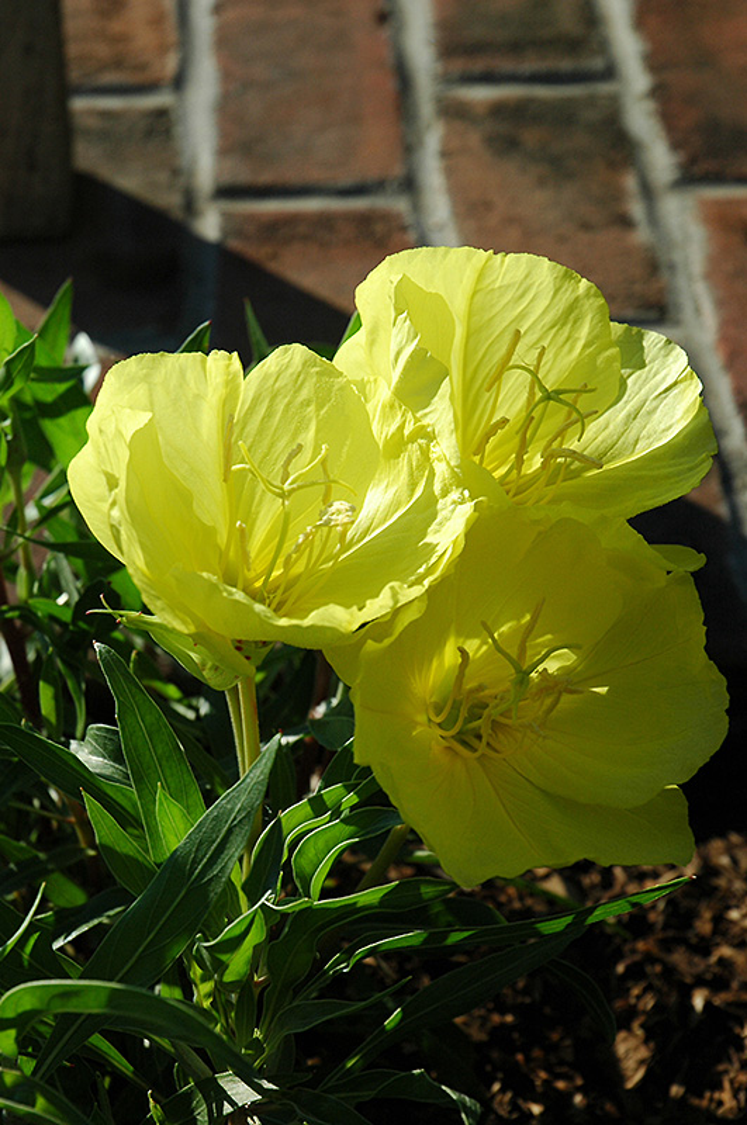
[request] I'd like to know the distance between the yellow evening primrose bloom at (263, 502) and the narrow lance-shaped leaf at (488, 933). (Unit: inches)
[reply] Approximately 4.3 in.
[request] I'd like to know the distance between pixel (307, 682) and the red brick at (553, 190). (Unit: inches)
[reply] Approximately 16.2 in.
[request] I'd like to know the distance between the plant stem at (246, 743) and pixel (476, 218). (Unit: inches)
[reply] Approximately 19.2 in.
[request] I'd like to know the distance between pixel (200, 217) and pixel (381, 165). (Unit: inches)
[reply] Approximately 3.6 in.
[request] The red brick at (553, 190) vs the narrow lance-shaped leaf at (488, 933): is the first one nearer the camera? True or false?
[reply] False.
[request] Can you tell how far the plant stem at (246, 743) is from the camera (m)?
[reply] Approximately 0.380 m.
